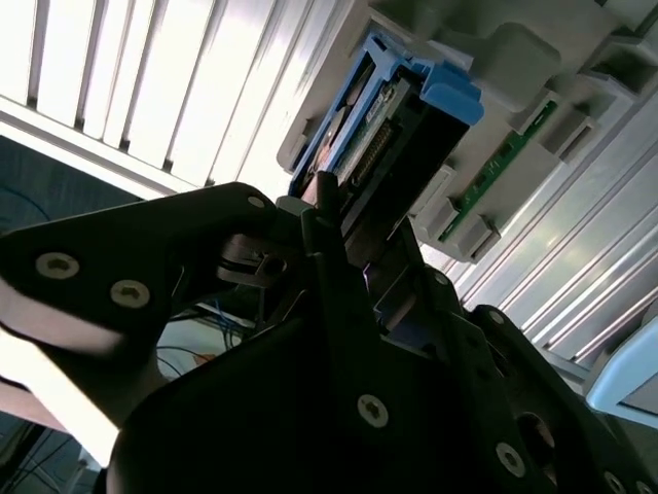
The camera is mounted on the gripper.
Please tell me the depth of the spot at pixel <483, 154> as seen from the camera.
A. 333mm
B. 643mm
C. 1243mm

A

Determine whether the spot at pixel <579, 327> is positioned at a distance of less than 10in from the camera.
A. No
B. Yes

A

